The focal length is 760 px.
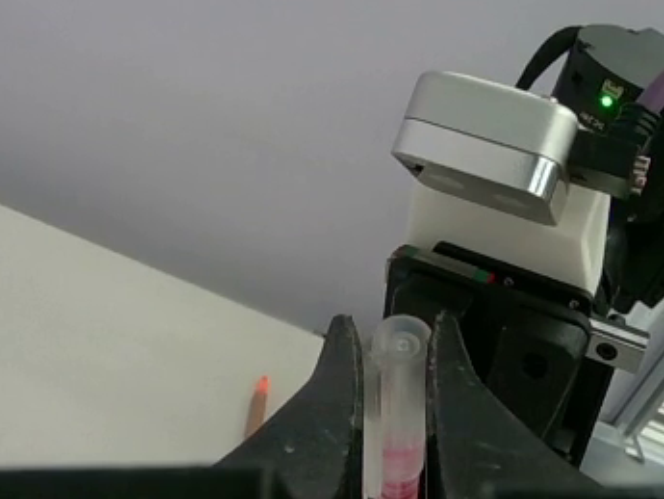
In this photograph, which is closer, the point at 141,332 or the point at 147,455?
the point at 147,455

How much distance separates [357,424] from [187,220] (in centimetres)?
75.0

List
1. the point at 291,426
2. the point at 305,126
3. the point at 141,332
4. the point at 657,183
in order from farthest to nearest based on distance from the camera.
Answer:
the point at 305,126 → the point at 141,332 → the point at 657,183 → the point at 291,426

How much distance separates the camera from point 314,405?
0.101 m

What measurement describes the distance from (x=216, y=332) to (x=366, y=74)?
290 mm

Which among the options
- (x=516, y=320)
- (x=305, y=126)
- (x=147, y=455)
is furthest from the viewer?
(x=305, y=126)

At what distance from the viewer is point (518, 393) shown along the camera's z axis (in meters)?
0.204

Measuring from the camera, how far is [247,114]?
77.4 cm

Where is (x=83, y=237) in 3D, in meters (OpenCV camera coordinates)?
(-0.269, -0.013, 0.851)

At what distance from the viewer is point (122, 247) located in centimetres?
85.1

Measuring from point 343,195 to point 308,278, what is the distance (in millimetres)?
106

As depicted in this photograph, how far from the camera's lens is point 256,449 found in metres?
0.089

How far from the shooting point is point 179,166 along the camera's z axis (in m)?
0.805

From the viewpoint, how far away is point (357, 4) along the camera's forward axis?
715mm

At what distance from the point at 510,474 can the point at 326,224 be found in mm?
743

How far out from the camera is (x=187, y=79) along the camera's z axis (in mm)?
766

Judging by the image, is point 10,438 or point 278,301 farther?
point 278,301

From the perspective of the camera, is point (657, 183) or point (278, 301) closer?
point (657, 183)

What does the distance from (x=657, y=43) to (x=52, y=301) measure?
563 millimetres

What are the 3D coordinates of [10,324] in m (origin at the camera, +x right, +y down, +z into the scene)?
(-0.258, 0.061, 0.636)

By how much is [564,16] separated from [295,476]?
0.704 m

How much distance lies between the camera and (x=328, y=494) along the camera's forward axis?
2.90 inches

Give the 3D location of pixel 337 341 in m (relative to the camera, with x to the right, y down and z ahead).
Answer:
(0.001, 0.016, 0.133)
